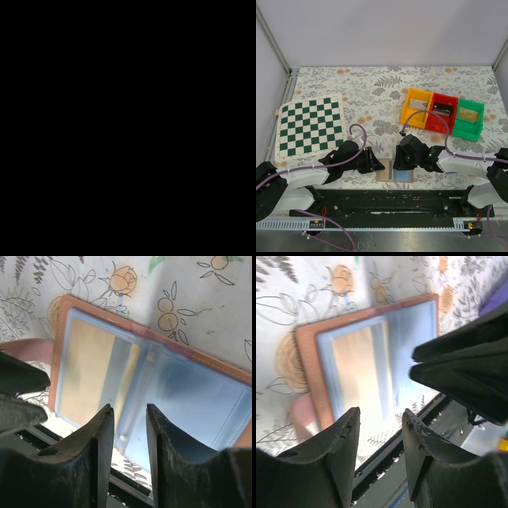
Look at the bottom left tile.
From where the picture was taken, the pink strap seen at 26,347 is about 191 mm away.
To line the gripper up with the yellowish credit card seen at 83,370, it needs to move 37 mm left.
The left/right displacement of the pink strap seen at 26,347 relative to the tool tip is 85 mm left.
Looking down the gripper's axis, the fingertips are behind the yellowish credit card seen at 83,370 by 41 mm.
